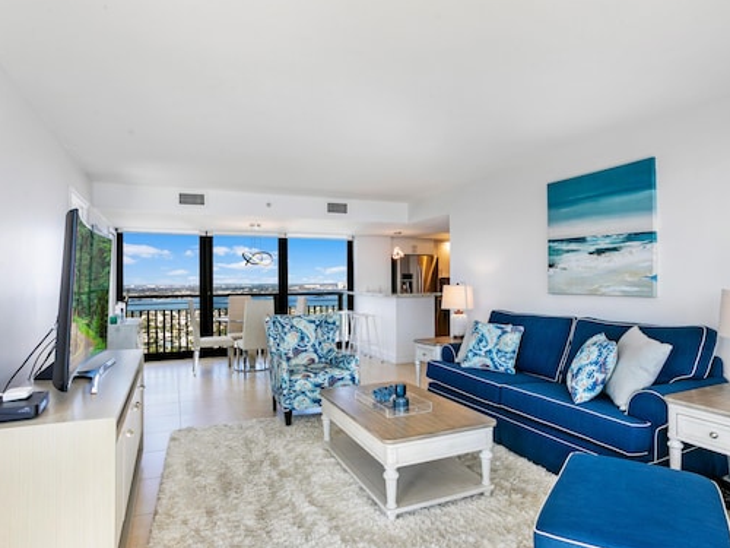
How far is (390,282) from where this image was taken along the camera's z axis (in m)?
8.41

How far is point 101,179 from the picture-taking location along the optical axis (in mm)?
5110

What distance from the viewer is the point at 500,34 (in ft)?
6.99

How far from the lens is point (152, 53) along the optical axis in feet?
7.76

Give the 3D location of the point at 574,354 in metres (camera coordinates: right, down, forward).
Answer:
(1.61, 0.62, 3.36)

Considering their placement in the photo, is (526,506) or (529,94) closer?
(526,506)

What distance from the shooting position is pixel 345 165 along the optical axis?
457cm

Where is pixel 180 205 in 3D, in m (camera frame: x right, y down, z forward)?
(-2.24, -0.83, 5.57)

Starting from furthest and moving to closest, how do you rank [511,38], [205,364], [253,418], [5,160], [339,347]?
[339,347]
[205,364]
[253,418]
[5,160]
[511,38]

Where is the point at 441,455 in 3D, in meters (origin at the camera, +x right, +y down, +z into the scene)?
(0.42, 0.99, 2.43)

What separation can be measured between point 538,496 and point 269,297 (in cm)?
607

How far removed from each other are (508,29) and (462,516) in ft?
7.92

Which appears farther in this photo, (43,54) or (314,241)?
(314,241)

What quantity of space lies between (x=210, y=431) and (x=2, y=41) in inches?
111

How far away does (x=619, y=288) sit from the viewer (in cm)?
339

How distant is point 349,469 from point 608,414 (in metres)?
1.58

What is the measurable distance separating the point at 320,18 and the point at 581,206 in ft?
8.79

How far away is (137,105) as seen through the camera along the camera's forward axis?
306 centimetres

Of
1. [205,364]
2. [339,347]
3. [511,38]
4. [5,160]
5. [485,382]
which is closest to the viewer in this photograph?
[511,38]

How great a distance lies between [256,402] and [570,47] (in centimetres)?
400

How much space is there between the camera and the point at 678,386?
250 centimetres

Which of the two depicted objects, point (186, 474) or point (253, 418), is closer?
point (186, 474)

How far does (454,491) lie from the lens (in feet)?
8.05
